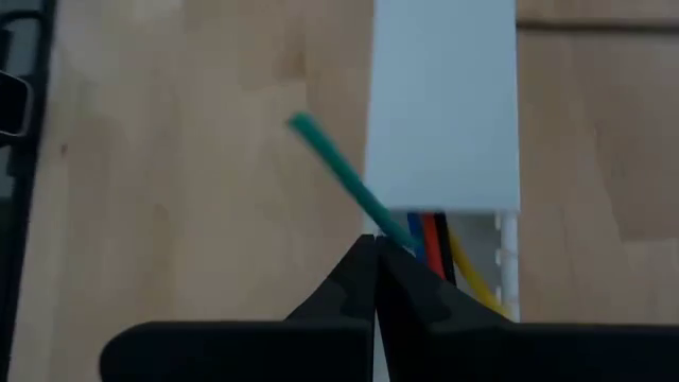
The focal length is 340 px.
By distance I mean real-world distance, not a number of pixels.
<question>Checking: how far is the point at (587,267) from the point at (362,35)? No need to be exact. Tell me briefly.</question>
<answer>It comes to 162 millimetres.</answer>
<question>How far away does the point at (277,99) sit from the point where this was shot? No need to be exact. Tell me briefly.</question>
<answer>I'd say 203 millimetres.</answer>
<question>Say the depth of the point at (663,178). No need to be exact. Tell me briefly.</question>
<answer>The depth is 141 millimetres.</answer>
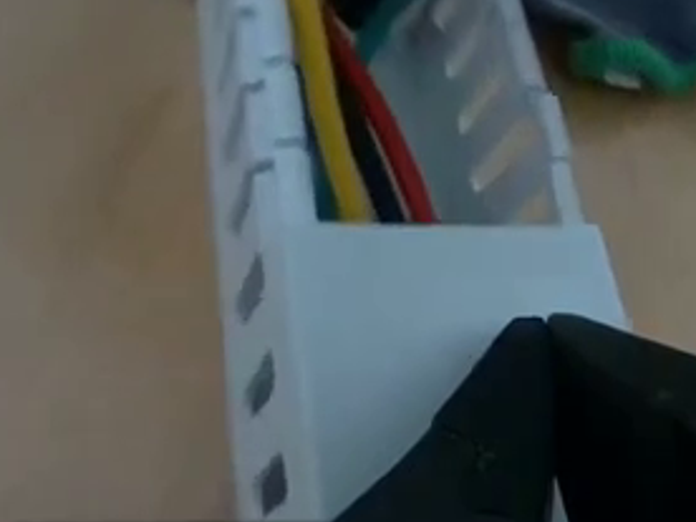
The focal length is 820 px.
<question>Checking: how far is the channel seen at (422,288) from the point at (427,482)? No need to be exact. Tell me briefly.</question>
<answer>It comes to 43 millimetres.</answer>
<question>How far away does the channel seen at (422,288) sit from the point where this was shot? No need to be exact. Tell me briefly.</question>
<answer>I'd say 98 millimetres.</answer>
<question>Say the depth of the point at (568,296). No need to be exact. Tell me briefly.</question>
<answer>The depth is 101 millimetres.</answer>
